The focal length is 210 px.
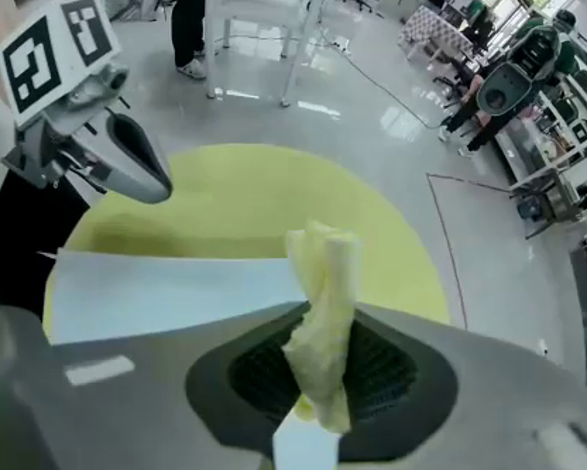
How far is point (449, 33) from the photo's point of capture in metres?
1.620

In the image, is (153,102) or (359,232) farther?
(153,102)

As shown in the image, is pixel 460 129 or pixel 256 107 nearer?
pixel 256 107

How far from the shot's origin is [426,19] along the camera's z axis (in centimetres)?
164.8

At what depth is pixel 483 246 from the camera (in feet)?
4.547

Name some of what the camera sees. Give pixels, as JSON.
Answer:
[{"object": "book", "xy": [164, 292]}, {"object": "cloth", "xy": [321, 306]}]

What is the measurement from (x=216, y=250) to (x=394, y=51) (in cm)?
360.8

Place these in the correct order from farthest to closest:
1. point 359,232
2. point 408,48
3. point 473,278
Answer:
point 408,48, point 473,278, point 359,232

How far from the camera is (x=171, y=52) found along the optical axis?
1.255 m

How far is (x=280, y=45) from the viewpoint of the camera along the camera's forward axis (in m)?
1.537

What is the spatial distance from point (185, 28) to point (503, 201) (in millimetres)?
3273

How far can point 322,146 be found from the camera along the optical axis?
4.189ft

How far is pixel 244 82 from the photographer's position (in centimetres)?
131.0

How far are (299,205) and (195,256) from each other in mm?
158

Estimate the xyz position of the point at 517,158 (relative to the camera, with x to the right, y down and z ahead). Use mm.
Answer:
(3049, -927, 1846)

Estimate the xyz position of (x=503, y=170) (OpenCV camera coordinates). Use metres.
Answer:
(2.732, -0.752, 1.908)

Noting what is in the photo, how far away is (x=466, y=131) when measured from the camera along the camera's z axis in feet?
6.183

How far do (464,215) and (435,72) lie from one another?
269.0cm
